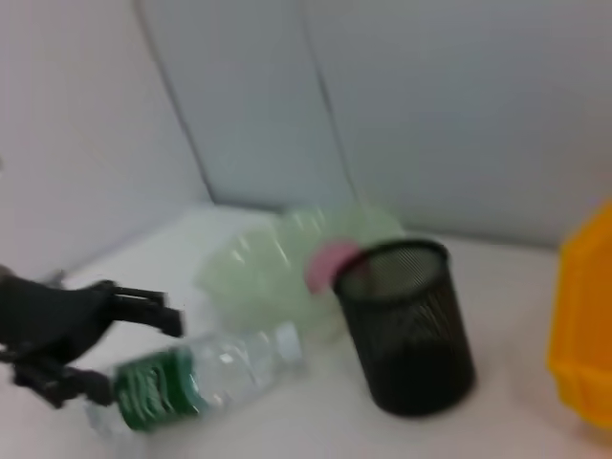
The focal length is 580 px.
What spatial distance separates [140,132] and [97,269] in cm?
22.9

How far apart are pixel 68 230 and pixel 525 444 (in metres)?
0.747

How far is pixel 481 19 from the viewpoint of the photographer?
483mm

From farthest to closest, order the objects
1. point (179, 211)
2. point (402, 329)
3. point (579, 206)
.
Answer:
1. point (179, 211)
2. point (579, 206)
3. point (402, 329)

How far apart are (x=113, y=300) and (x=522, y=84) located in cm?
37.0

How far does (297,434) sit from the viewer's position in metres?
0.425

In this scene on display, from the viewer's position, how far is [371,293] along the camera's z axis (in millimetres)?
439

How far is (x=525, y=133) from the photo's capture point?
19.86 inches

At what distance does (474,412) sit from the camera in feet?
1.288

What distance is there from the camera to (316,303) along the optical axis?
0.518 m

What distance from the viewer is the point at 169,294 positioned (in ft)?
2.357

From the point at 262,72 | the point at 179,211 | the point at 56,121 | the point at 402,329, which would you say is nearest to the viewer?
the point at 402,329

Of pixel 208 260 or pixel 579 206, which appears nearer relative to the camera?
pixel 579 206

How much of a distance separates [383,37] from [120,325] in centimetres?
43.4

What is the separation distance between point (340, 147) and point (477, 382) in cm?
36.1

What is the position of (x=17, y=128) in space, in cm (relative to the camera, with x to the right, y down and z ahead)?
(-41.6, -14.4, 82.6)

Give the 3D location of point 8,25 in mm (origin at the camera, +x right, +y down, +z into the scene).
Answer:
(-416, -281, 799)

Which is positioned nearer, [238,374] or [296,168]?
[238,374]

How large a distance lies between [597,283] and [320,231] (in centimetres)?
37.7

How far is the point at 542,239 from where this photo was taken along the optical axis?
547 millimetres

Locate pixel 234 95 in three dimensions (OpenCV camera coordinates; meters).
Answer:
(-0.110, -0.191, 0.819)

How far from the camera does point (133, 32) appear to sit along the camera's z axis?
909 millimetres

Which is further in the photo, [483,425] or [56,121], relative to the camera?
[56,121]
